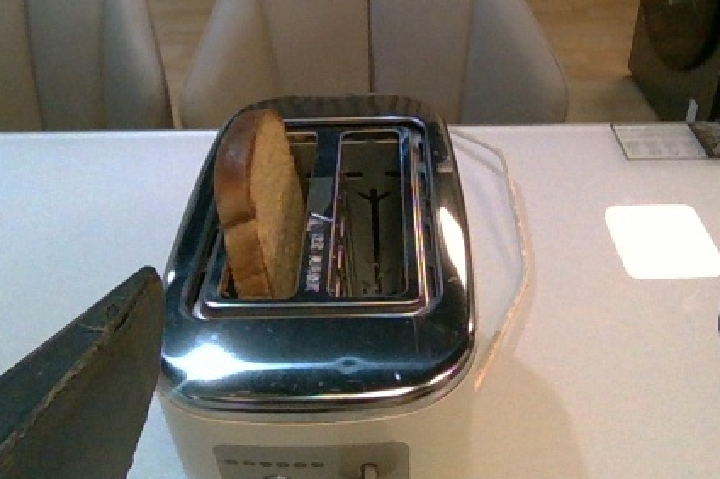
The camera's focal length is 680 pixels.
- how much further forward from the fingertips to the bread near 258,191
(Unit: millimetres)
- About 210 millimetres.
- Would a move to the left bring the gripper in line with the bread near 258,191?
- Yes.
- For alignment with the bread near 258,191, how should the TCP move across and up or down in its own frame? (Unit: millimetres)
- 73 millimetres to the left, 124 millimetres down.
